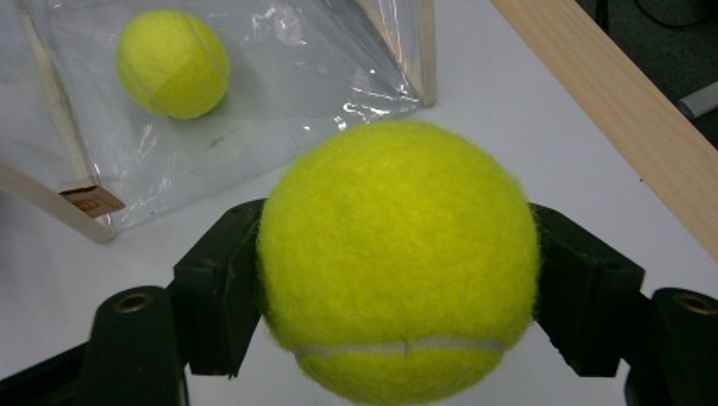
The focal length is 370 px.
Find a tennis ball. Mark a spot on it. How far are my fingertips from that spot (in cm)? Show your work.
Where the fingertips would meet: at (387, 224), depth ≈ 11.2 cm
Tennis ball: at (397, 241), depth ≈ 6.8 cm
Forward = object depth − fingertip depth = 6.8 − 11.2 = -4.4 cm
Right of the fingertips ≈ -0.2 cm
Down from the fingertips ≈ 0.1 cm
Total distance = √(forward² + right² + down²) = √((-4.4)² + (-0.2)² + 0.1²) = 4.4 cm
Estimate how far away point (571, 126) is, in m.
0.28
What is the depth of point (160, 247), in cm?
23.4
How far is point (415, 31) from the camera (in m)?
0.24
